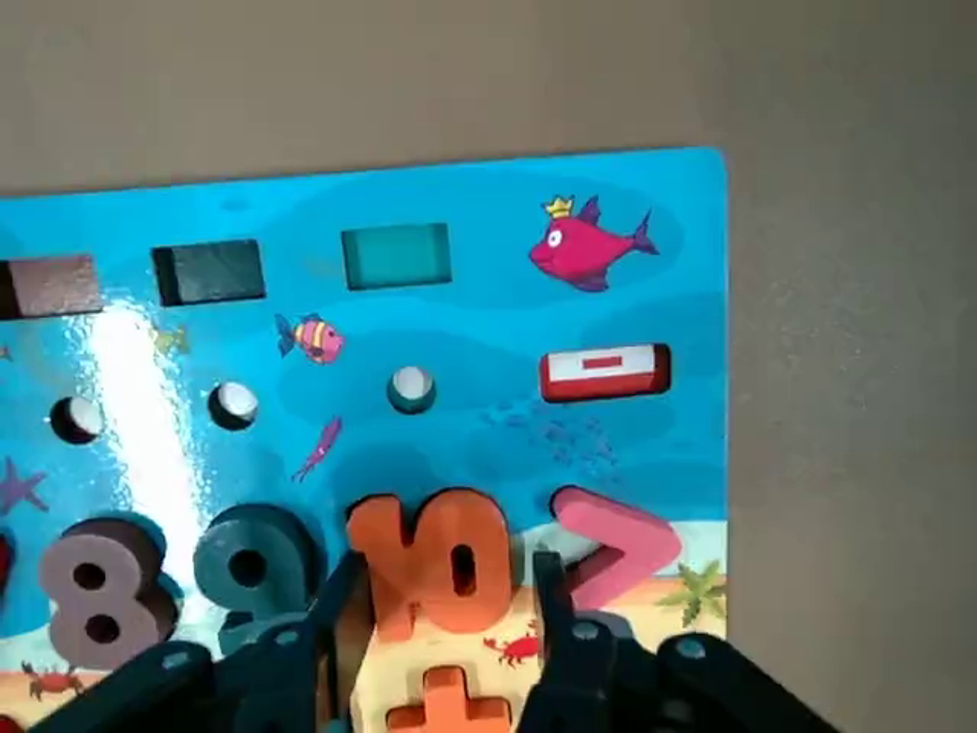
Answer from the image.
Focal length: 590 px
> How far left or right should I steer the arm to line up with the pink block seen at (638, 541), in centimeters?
4.8 centimeters to the right
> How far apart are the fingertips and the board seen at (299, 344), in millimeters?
73 millimeters
